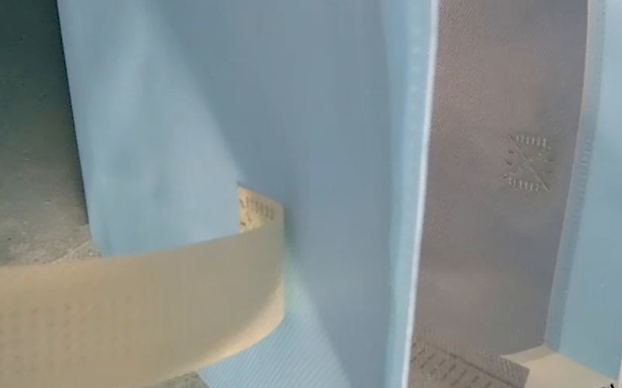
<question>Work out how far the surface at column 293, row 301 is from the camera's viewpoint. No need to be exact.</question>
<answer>13 centimetres</answer>
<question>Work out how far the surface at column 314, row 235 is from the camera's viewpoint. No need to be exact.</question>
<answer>12 centimetres</answer>
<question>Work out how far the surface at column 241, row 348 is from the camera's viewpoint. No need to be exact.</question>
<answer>12 centimetres</answer>
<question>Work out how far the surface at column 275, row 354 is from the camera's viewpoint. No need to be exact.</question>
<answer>14 centimetres</answer>
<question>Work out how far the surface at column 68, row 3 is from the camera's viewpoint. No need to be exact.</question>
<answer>27 centimetres</answer>
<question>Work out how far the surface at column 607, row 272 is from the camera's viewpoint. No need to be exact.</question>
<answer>18 centimetres</answer>
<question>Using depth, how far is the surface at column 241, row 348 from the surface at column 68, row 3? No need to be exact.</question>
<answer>22 centimetres</answer>
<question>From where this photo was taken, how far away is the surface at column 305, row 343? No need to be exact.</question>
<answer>13 centimetres</answer>
